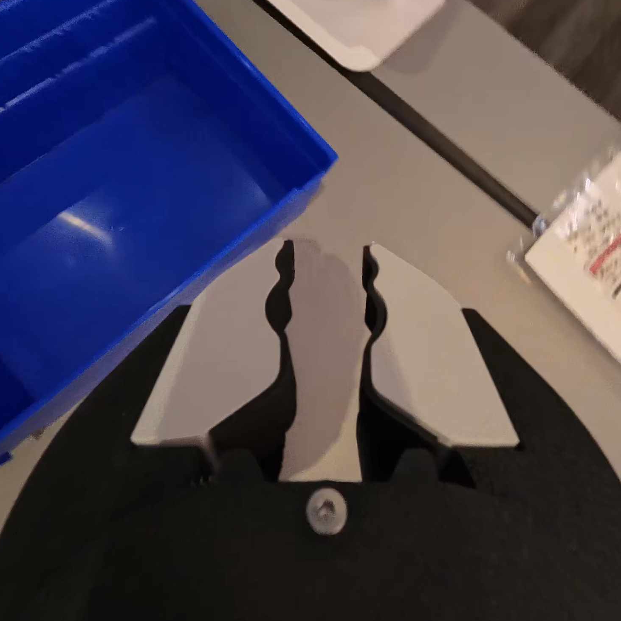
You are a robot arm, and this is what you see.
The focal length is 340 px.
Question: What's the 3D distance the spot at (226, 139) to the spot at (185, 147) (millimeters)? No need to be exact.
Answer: 38 millimetres

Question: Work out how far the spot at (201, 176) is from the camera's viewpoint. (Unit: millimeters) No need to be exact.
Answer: 306 millimetres

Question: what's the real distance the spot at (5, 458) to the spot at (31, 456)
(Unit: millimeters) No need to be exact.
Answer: 35 millimetres

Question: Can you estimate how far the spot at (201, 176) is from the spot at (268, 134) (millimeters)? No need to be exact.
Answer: 83 millimetres

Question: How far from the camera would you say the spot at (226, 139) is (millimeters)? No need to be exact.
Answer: 309 millimetres

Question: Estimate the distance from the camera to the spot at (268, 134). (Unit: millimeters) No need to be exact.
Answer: 257 millimetres

